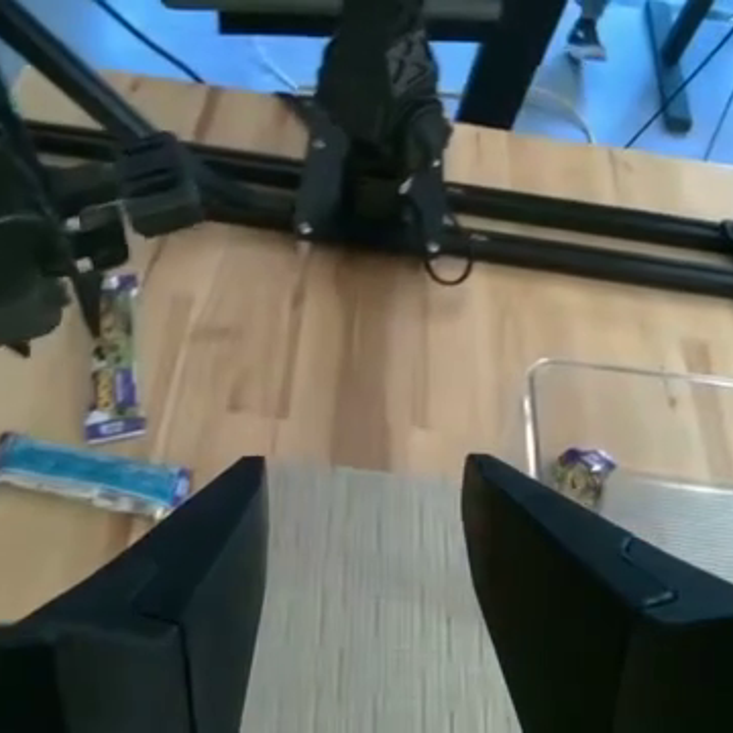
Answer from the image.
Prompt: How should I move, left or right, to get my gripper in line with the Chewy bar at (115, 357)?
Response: Left

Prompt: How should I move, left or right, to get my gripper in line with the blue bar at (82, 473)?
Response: Left

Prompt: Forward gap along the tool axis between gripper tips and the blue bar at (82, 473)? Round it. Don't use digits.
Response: Eleven inches

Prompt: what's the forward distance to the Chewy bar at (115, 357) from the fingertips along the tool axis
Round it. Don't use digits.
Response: Fourteen inches

